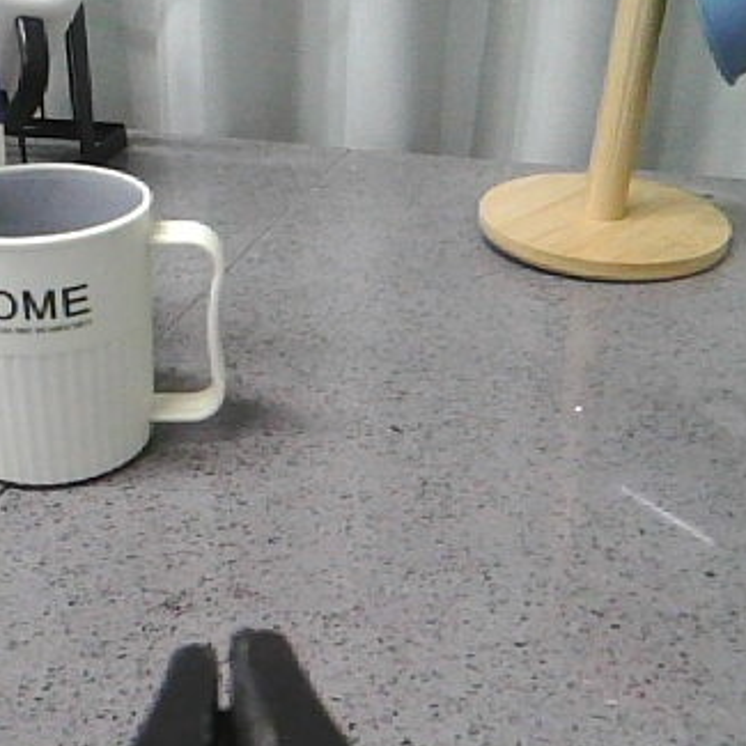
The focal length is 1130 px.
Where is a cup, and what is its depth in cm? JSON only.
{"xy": [37, 251], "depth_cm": 35.6}
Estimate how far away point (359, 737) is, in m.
0.30
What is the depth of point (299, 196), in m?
0.69
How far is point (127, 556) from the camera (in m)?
0.37
